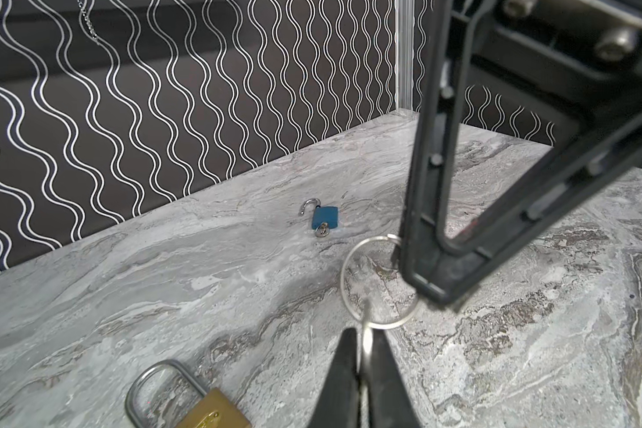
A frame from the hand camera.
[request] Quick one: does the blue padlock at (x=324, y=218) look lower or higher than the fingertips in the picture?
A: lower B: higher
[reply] B: higher
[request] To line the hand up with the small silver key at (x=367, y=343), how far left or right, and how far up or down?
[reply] 1 mm right, 10 mm up
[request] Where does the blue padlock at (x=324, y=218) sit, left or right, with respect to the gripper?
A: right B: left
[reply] B: left
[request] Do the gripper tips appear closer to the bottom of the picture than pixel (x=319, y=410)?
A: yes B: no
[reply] B: no
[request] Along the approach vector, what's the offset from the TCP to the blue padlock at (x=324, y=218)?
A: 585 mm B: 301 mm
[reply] B: 301 mm
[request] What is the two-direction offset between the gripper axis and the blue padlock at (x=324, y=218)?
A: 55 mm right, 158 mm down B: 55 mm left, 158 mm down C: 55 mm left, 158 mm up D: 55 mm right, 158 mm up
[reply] B: 55 mm left, 158 mm down
